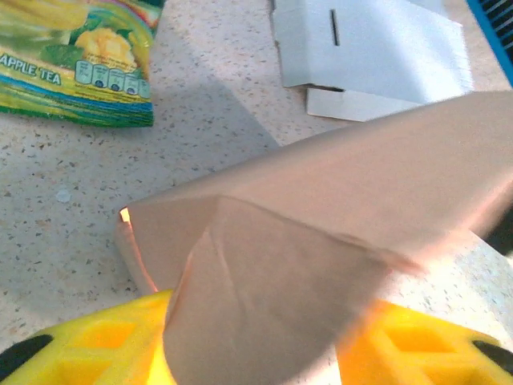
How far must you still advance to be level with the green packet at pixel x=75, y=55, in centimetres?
In the gripper's forward direction, the gap from the tips to the green packet at pixel x=75, y=55 measures 11.5 centimetres.

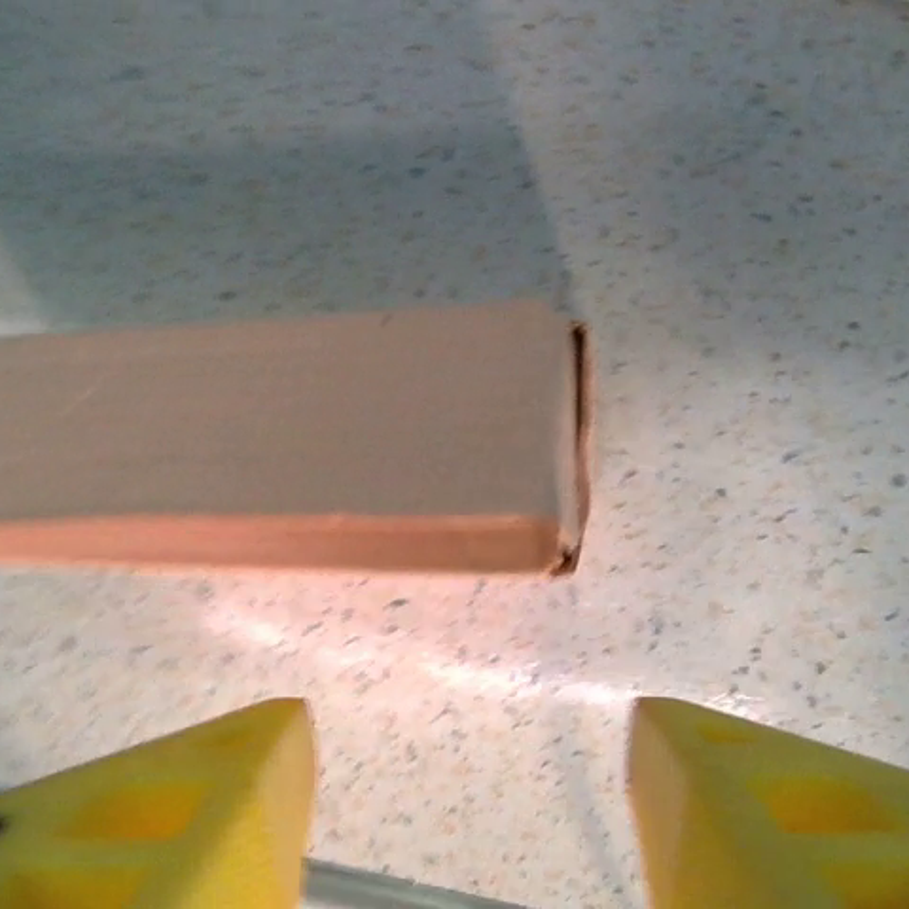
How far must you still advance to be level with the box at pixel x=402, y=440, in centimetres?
In the gripper's forward direction, the gap from the tips to the box at pixel x=402, y=440 measures 2.9 centimetres.

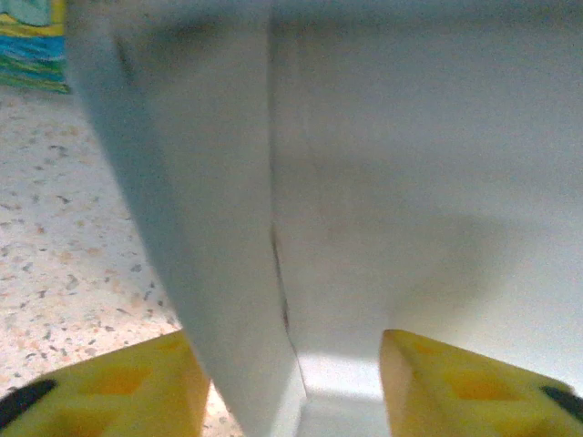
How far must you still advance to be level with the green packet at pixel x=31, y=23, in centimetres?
In the gripper's forward direction, the gap from the tips to the green packet at pixel x=31, y=23 measures 2.6 centimetres.

